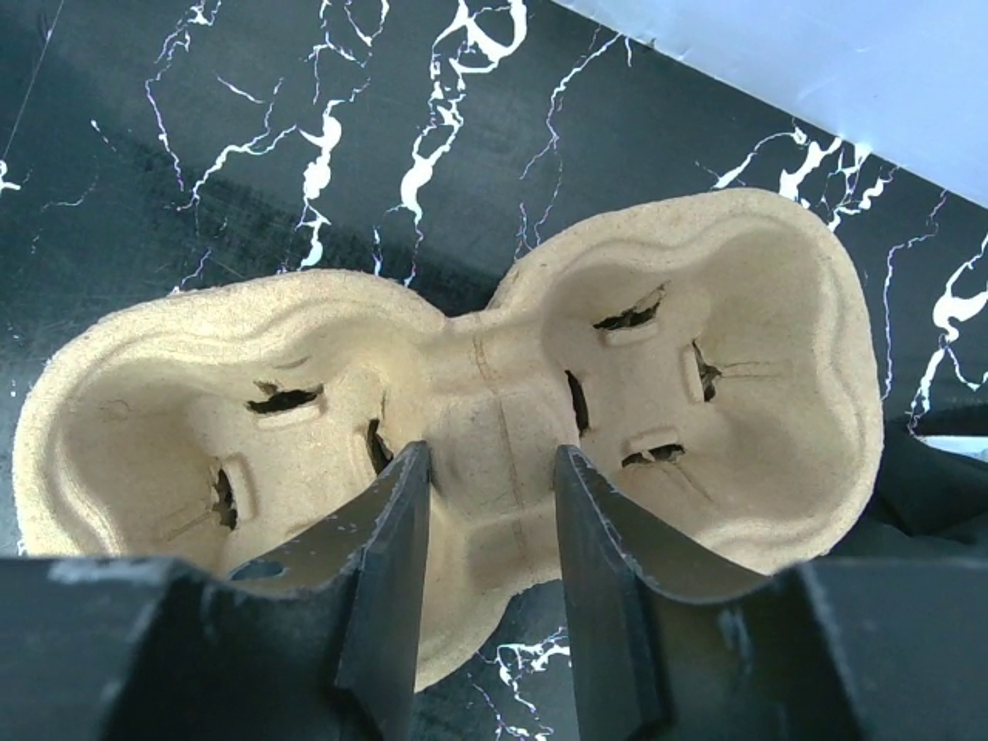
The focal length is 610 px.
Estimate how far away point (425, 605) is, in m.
0.15
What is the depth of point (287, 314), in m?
0.14
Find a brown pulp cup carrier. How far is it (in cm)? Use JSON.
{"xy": [741, 340], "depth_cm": 17.8}
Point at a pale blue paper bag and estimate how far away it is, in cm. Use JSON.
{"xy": [803, 62], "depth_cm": 19.9}
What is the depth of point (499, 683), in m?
0.23
